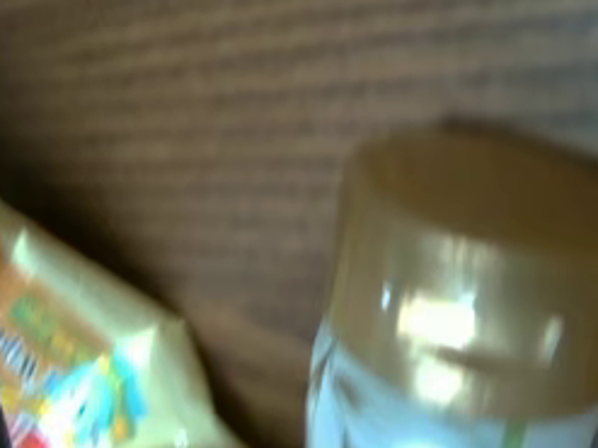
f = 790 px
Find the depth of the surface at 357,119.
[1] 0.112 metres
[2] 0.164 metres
[2]
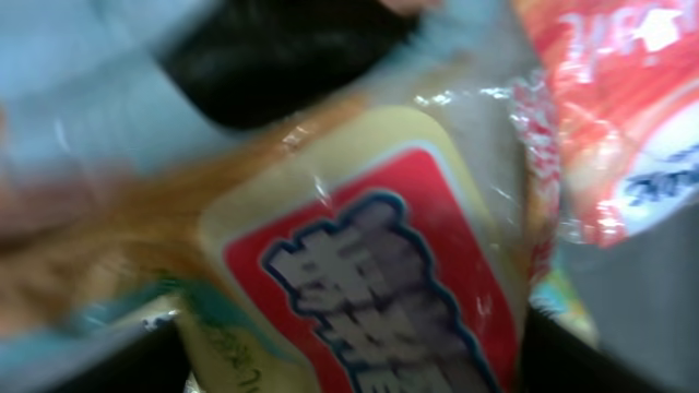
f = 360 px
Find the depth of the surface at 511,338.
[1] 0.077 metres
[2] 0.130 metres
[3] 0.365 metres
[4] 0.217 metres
[1]
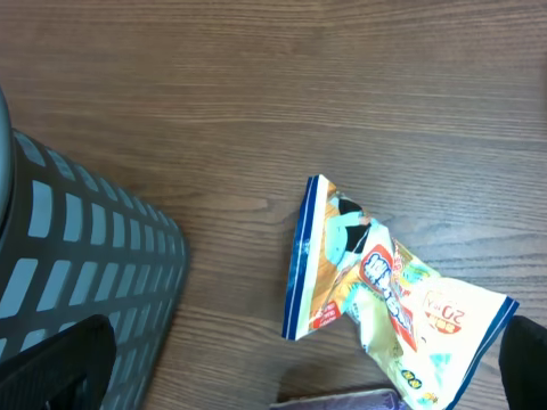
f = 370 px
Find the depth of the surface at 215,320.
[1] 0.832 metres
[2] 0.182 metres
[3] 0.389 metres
[3]
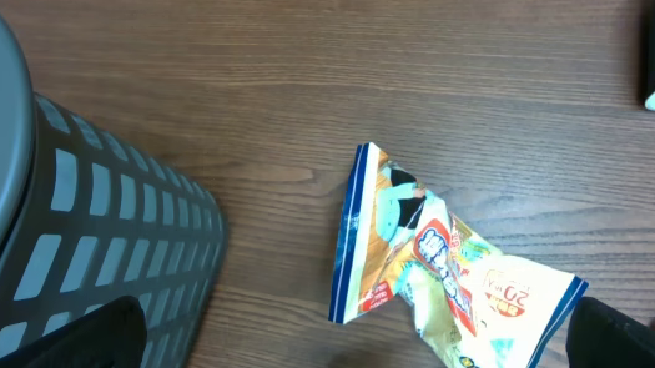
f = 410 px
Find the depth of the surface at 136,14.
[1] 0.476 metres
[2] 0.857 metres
[1]
